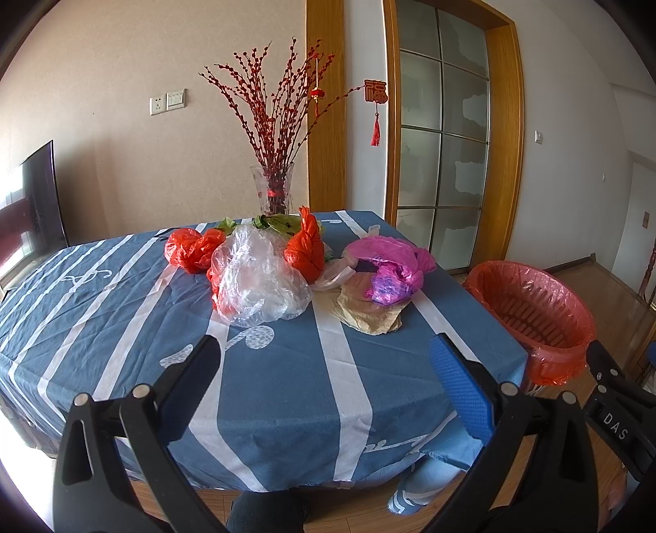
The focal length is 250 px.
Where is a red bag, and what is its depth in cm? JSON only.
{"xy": [304, 252], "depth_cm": 34.3}
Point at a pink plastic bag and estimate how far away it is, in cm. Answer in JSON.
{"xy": [402, 263], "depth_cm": 31.4}
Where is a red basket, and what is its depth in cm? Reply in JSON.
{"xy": [529, 298], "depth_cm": 42.7}
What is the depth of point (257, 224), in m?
0.41
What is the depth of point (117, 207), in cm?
86.4
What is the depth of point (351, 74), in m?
0.83
